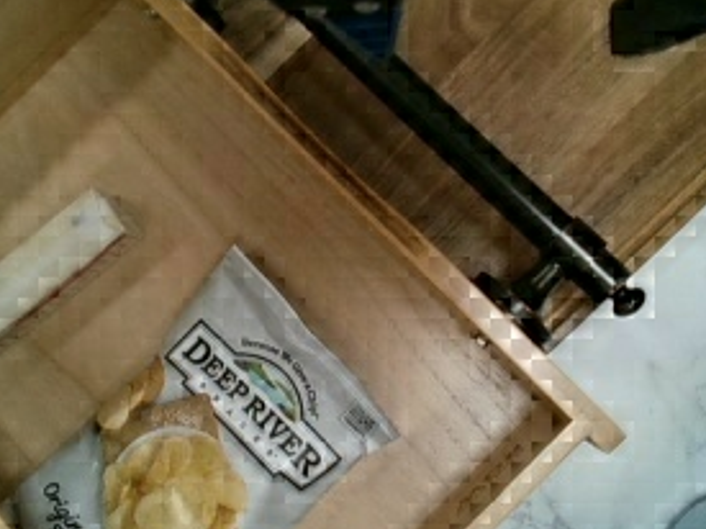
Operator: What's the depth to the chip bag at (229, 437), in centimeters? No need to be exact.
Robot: That's 40 centimeters.
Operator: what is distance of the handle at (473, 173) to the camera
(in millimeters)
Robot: Maybe 379 millimeters.
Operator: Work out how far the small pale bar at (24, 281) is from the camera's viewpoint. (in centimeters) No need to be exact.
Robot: It's 42 centimeters away.
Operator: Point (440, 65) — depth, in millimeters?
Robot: Approximately 456 millimeters.
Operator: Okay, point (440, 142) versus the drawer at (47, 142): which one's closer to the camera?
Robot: Pretty sure it's point (440, 142).
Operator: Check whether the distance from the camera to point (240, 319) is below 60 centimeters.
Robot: yep
